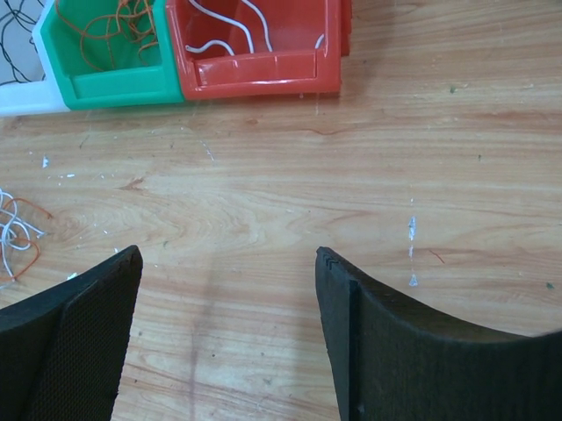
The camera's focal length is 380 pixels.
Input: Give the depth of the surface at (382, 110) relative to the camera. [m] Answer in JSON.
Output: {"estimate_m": 0.273}
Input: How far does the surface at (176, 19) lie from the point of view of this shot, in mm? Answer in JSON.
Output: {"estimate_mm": 259}
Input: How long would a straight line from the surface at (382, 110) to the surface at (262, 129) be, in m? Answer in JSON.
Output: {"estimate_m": 0.088}
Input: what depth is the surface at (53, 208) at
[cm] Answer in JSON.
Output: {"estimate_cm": 31.9}
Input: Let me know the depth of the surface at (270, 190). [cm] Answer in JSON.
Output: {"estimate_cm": 27.1}
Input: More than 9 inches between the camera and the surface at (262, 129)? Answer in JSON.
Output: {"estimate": true}
